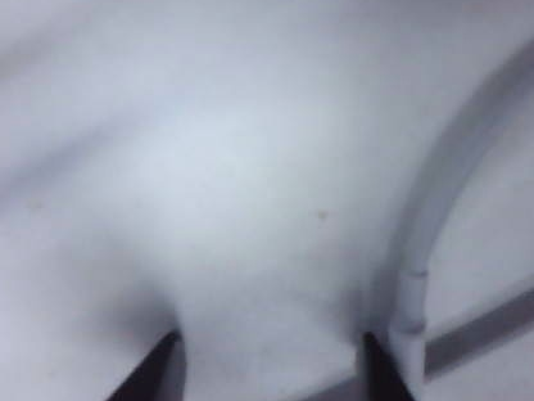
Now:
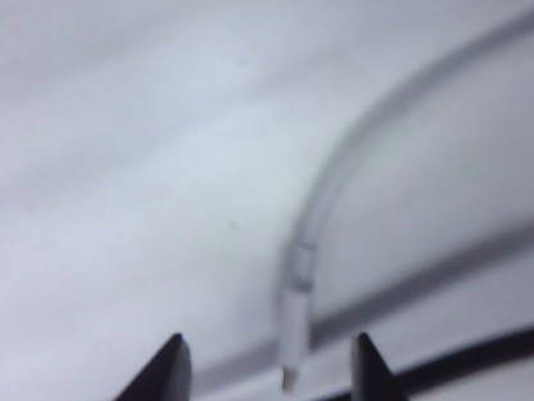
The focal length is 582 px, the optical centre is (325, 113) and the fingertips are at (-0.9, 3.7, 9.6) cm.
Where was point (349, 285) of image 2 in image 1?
[461, 305]
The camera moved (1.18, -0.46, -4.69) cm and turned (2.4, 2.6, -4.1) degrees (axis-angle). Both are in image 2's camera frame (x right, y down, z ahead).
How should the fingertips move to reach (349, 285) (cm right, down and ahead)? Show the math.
In image 1: (461, 305)
Lens distortion: small
Without the rotation = (461, 305) rotated by (-2.4, -2.6, 4.1) degrees = (420, 339)
Disparity in x = 420 - 349 = 71 px
Pixels from centre = 420 - 325 = 95 px
Depth = (focal length * move right - pixels from centre * move ahead) / disparity = (582 * 1.18 - 95 * (-4.69)) / 71 = (686.76 - (-445.55)) / 71 = 1132.31 / 71 = 15.9 cm
Right of the camera = (x - centre x) * depth / focal length = (349 - 325) * 15.9 / 582 = 0.7 cm
Down from the camera = (y - centre y) * depth / focal length = (285 - 113) * 15.9 / 582 = 4.7 cm
From the fingertips = (right, down, depth) - fingertips = (0.7, 4.7, 15.9) - (-0.9, 3.7, 9.6) = (1.6, 1.0, 6.3) cm
Between the fingers? no
